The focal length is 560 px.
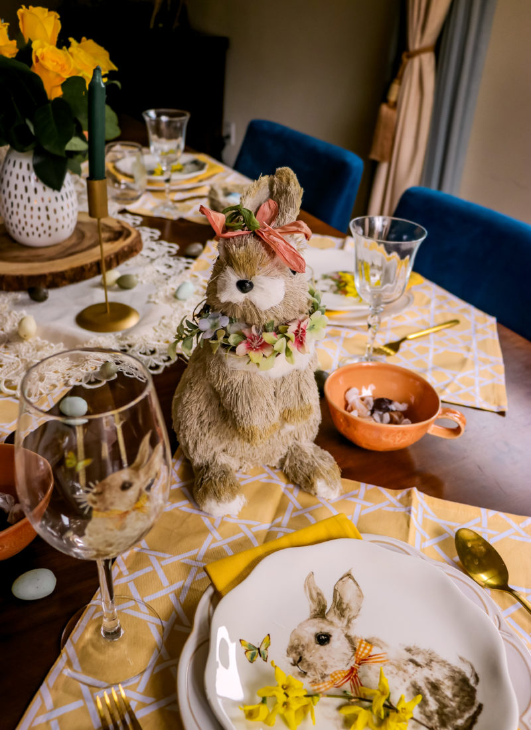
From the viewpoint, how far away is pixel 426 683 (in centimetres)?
42

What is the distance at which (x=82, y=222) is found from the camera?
1.20 m

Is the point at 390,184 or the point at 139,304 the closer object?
the point at 139,304

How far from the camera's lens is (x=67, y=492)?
38 centimetres

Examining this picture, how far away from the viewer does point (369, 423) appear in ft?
2.11

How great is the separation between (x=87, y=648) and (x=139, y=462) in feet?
0.62

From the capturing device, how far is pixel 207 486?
23.1 inches

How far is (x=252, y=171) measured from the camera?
1901 millimetres

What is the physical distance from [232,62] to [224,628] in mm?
3776

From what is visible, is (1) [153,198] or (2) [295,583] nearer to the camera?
(2) [295,583]

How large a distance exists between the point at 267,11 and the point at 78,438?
3412 millimetres

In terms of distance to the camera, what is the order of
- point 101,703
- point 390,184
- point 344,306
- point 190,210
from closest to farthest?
point 101,703 < point 344,306 < point 190,210 < point 390,184

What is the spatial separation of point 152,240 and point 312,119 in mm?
2101

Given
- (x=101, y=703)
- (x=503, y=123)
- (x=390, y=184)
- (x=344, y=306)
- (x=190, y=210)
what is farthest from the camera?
(x=390, y=184)

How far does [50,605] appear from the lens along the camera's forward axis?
49 cm

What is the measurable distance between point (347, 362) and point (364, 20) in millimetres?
2294

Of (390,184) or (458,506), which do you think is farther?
(390,184)

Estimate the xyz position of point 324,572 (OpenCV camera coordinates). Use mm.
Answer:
(53, 183, 496)

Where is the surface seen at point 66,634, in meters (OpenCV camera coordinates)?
(-0.17, 0.22, 0.47)

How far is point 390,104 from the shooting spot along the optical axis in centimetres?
240

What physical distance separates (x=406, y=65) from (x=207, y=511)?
2.29 meters

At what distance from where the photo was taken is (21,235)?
106 centimetres

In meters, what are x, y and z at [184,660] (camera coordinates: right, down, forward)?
(-0.06, 0.22, 0.43)
